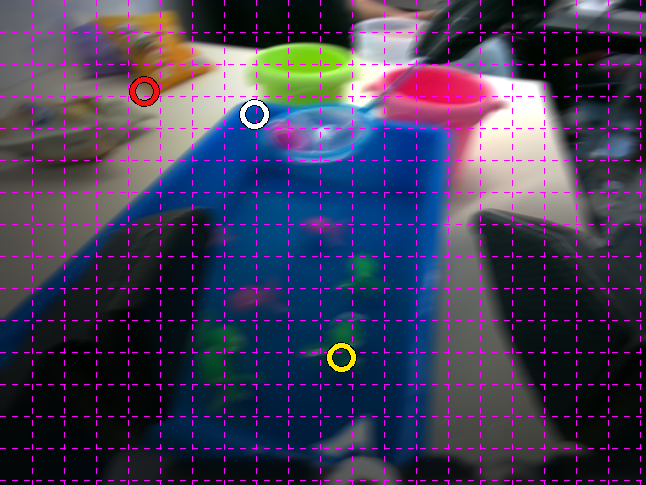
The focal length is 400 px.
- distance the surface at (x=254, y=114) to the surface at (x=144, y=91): 35 cm.
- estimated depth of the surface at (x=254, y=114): 35 cm.
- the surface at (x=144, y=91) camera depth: 60 cm.
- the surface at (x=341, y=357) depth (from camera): 23 cm.
